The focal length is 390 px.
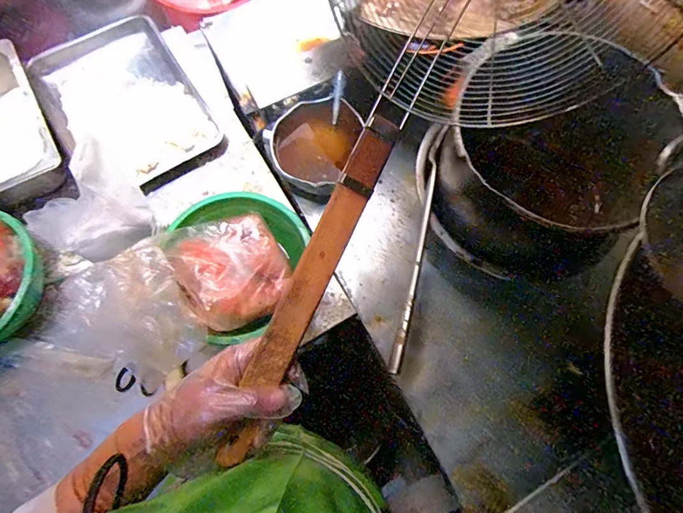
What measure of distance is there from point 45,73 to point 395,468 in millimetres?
1082

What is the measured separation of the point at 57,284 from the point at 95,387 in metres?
0.23

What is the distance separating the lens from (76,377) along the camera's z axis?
2.181 feet

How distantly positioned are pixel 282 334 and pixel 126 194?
17.72 inches

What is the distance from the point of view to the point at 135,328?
1.833 feet

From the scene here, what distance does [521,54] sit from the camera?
0.54 m

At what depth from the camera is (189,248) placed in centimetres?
63.0

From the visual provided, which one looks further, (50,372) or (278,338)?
(50,372)

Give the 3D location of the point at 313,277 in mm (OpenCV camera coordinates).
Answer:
(-27, 20, 367)

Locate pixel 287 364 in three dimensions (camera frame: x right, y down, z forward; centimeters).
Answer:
(-5.2, 10.3, 36.7)

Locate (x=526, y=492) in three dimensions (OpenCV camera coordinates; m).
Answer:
(0.280, 0.356, 0.583)

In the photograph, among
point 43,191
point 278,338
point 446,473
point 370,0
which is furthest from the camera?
point 43,191

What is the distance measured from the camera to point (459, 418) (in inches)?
26.04

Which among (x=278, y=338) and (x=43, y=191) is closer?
(x=278, y=338)

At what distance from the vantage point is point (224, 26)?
91.8cm

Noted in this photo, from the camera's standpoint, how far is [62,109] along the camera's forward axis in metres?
0.84

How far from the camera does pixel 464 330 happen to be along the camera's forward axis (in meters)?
0.67

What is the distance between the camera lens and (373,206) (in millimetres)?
769

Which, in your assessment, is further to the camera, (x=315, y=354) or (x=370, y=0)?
(x=315, y=354)

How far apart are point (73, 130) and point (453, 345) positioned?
3.056 ft

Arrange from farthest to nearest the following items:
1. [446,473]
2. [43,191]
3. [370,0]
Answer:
[43,191], [446,473], [370,0]

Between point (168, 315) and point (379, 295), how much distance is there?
1.180 ft

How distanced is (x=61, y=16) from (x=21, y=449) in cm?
179.7
